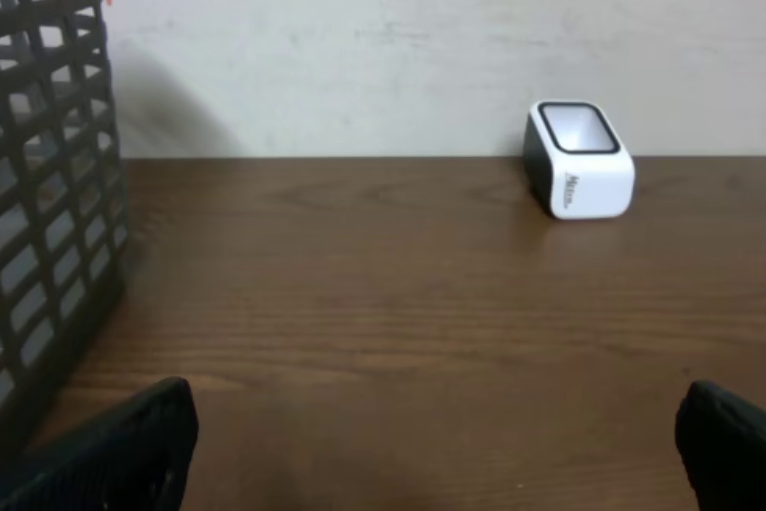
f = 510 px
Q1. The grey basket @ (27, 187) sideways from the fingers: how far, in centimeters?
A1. 19.1cm left

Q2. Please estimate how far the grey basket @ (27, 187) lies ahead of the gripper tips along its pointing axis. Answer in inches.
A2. 5.9in

